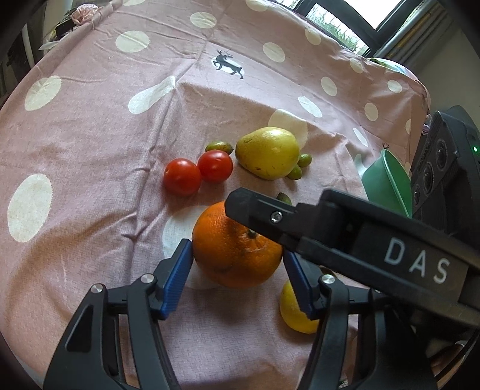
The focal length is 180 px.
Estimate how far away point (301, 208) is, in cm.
6.7
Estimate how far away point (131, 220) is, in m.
0.100
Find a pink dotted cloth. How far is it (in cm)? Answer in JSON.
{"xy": [90, 135], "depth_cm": 13.6}
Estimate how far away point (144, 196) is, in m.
0.118
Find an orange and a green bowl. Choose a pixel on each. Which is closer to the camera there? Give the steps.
Orange: at (234, 249), depth ≈ 9.8 cm
Green bowl: at (387, 183), depth ≈ 19.7 cm
Compare the depths: 9.8 < 19.7
Answer: orange
